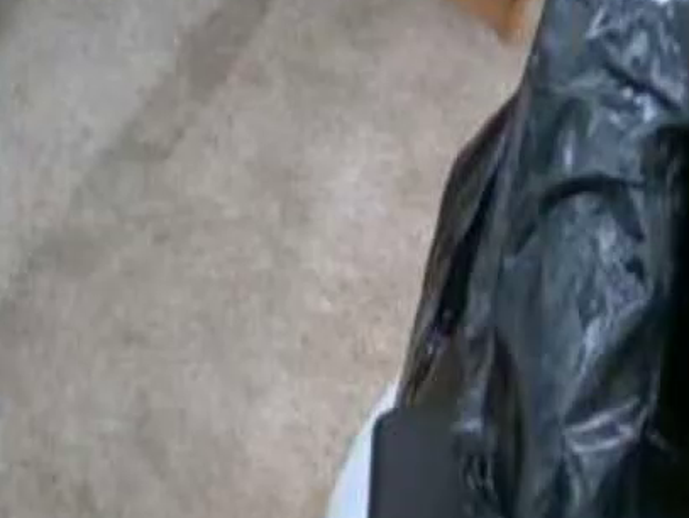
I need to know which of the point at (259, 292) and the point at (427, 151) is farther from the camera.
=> the point at (427, 151)
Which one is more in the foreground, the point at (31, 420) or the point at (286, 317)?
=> the point at (31, 420)
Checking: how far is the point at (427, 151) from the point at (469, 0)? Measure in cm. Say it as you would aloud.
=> twenty-four centimetres
